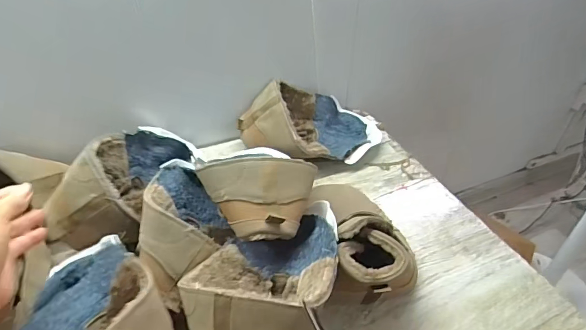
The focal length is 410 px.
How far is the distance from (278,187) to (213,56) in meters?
0.366

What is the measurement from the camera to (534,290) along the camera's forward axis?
58.2 centimetres

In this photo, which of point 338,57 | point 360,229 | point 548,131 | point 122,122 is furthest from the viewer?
point 548,131

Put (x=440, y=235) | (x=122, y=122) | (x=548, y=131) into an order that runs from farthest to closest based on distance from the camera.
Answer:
(x=548, y=131), (x=122, y=122), (x=440, y=235)

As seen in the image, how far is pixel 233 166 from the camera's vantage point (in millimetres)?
532

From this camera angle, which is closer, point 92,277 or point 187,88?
point 92,277

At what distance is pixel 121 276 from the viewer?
0.486m

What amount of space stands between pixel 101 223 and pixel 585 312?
125.7cm

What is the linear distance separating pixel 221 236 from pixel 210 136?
0.270m

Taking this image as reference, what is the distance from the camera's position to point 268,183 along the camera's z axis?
0.533 metres

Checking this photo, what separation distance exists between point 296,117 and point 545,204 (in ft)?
3.896

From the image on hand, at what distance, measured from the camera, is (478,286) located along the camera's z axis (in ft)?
1.929

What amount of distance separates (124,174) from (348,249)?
38.6cm

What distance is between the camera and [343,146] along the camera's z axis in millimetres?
781

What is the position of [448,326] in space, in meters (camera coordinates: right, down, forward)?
(0.206, 0.214, 0.538)

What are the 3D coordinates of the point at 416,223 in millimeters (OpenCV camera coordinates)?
(209, 99, 689)

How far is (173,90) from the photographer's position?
77.8 cm

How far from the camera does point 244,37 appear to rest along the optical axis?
30.70 inches

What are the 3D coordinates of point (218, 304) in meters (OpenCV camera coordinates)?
(-0.077, 0.143, 0.416)

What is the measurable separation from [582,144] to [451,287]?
1236mm

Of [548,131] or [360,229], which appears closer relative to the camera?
[360,229]

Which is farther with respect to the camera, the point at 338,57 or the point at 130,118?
the point at 338,57

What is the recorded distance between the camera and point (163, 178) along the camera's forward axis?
1.978 ft
